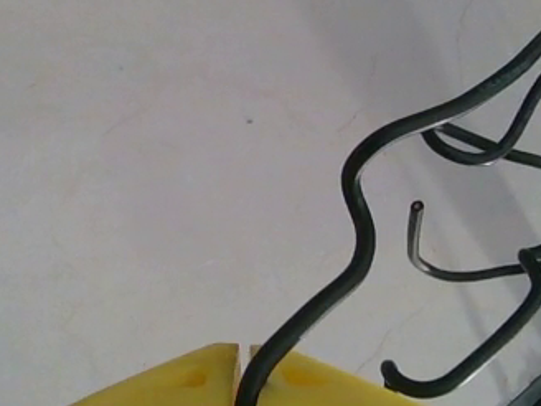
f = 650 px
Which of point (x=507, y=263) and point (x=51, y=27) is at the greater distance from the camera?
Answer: point (x=507, y=263)
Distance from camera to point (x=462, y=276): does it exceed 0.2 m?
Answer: yes
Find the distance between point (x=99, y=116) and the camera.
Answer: 0.332 m
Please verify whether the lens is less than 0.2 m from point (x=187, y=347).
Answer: no
